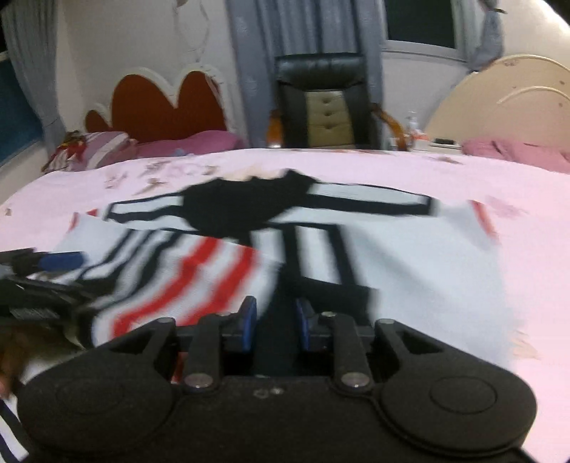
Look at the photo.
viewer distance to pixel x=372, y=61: 1.018 m
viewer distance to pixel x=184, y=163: 0.384 m
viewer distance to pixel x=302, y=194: 0.266 m
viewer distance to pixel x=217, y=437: 0.041 m
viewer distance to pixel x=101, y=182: 0.417 m
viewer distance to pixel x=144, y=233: 0.242 m
